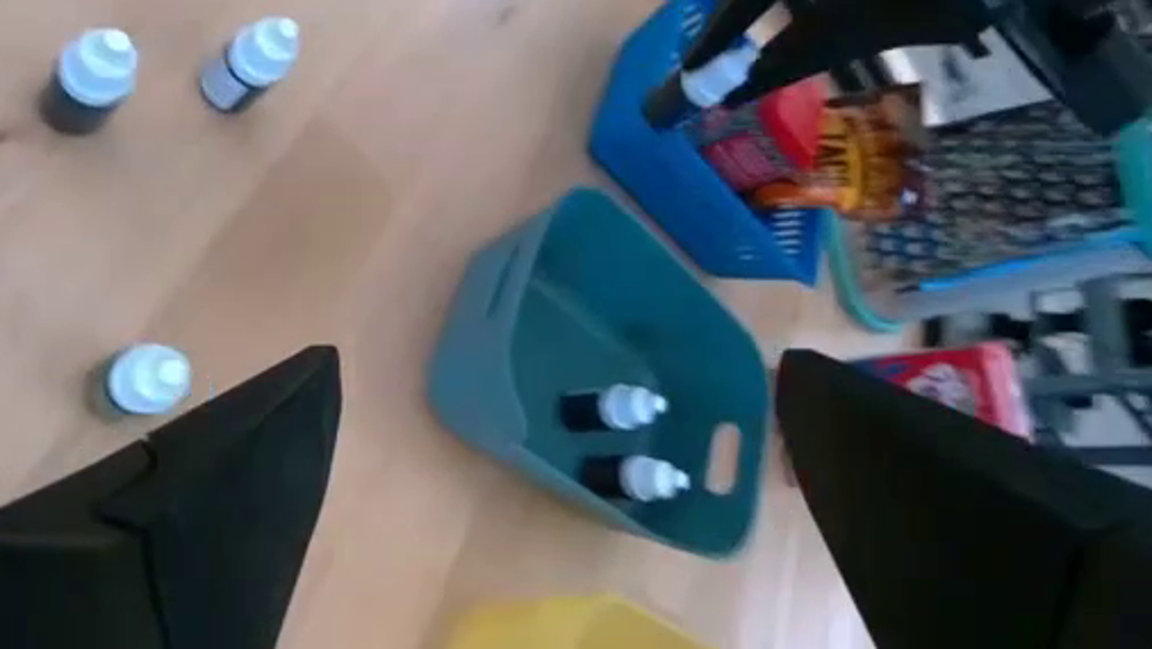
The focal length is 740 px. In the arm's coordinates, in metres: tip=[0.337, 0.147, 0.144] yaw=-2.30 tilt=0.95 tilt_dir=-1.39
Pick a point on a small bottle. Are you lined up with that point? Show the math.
Small bottle: pixel (251, 67)
Going straight down, the gripper lands at: (187, 448)
Offset right in the picture ≈ -0.007 m, ignoring height (the point only appears right of the landing spot because of the viewpoint)
Offset up in the picture ≈ 0.114 m
Picture right, in the arm's axes = (cos(yaw), sin(yaw)) = (cos(-2.30), sin(-2.30)) = (-0.666, -0.746)
Picture up, in the arm's axes = (-sin(yaw), cos(yaw)) = (0.746, -0.666)
Move = offset right × picture right + offset up × picture up = -0.007 × (-0.666, -0.746) + 0.114 × (0.746, -0.666) = (0.090, -0.071) m
New position = tip + move = (0.337, 0.147) + (0.090, -0.071) = (0.427, 0.076) m
Distance to move = √(0.090² + (-0.071)²) = 0.115 m
Lined up (within 0.02 m)? 0.115 ≥ 0.02, so no
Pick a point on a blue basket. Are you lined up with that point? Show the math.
Blue basket: pixel (745, 244)
Going straight down, the gripper lands at: (187, 448)
Offset right in the picture ≈ 0.263 m
Offset up in the picture ≈ 0.117 m
Picture right, in the arm's axes = (cos(yaw), sin(yaw)) = (cos(-2.30), sin(-2.30)) = (-0.666, -0.746)
Picture up, in the arm's axes = (-sin(yaw), cos(yaw)) = (0.746, -0.666)
Move = offset right × picture right + offset up × picture up = 0.263 × (-0.666, -0.746) + 0.117 × (0.746, -0.666) = (-0.088, -0.274) m
New position = tip + move = (0.337, 0.147) + (-0.088, -0.274) = (0.249, -0.127) m
Distance to move = √((-0.088)² + (-0.274)²) = 0.288 m
Lined up (within 0.02 m)? 0.288 ≥ 0.02, so no
